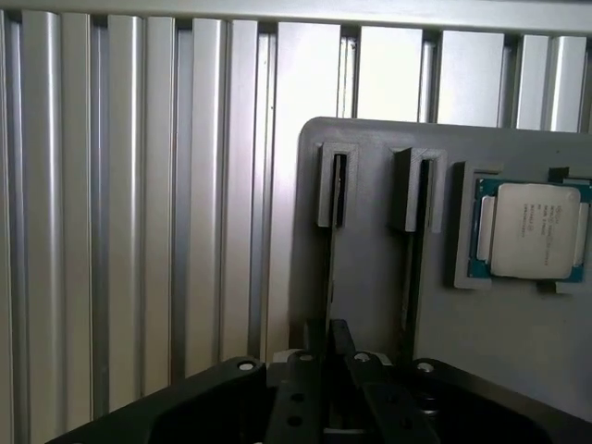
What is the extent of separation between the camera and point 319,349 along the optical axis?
0.399 feet

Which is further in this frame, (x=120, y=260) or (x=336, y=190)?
(x=120, y=260)

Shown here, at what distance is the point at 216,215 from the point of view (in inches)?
7.09

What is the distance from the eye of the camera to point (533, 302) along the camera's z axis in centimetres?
17.8

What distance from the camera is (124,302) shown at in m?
0.18

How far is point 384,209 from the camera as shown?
17.5 centimetres

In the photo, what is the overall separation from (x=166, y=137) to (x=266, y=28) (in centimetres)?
7.2

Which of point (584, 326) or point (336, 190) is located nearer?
point (336, 190)

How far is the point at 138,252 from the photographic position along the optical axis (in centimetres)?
18.1

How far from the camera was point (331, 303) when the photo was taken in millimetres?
177

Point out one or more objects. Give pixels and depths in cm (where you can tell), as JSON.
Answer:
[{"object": "square silver-topped processor chip", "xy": [530, 229], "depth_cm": 16.2}, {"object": "edge-on ram", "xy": [331, 254]}]

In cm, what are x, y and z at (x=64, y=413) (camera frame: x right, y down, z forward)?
(-11.8, 9.6, 18.4)

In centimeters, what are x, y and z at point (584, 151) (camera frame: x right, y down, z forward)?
(13.9, -3.6, 17.3)

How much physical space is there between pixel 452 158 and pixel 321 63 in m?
0.08

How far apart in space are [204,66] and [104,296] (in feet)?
0.41

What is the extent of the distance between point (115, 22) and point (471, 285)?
20.9 centimetres

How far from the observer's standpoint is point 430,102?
0.586 ft
